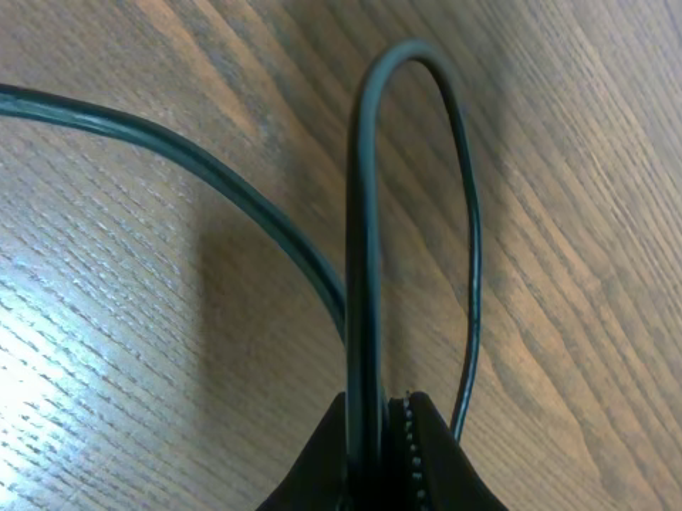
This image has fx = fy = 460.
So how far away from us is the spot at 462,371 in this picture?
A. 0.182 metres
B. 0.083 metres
A
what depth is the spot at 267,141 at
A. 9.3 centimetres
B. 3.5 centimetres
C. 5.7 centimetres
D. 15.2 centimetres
D
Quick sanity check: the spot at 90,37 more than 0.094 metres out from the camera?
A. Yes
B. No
A
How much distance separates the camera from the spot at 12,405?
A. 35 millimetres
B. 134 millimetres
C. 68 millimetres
B
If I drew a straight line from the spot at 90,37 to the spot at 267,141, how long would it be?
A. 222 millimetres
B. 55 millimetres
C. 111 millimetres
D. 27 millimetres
B
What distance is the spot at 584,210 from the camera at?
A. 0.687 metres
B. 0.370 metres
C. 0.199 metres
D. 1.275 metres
C
